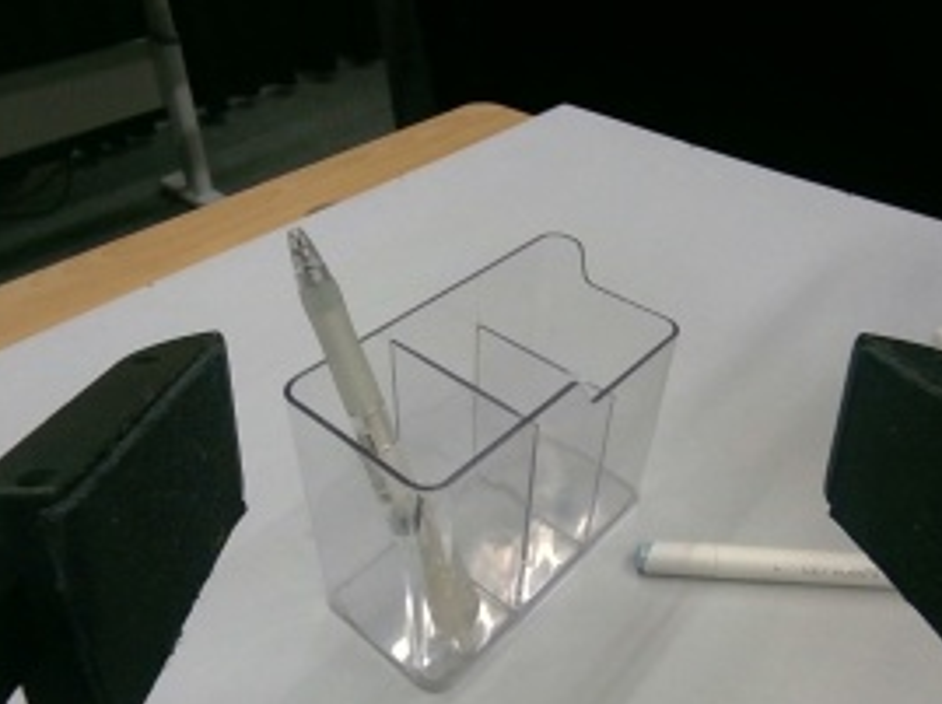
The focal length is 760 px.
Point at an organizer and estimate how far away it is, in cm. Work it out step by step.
Pixel: (523, 366)
Edges: (324, 581), (611, 293)
Span in pixels = sqrt((611 - 324)**2 + (581 - 293)**2) = 407 px
Actual span ~ 14.6 cm
Depth = focal length * actual span / span in pixels = 760 * 14.6 / 407 = 27.3 cm
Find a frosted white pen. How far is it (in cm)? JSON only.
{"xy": [663, 558], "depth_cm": 28.7}
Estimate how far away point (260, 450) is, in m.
0.343
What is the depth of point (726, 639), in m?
0.272
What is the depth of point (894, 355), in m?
0.080
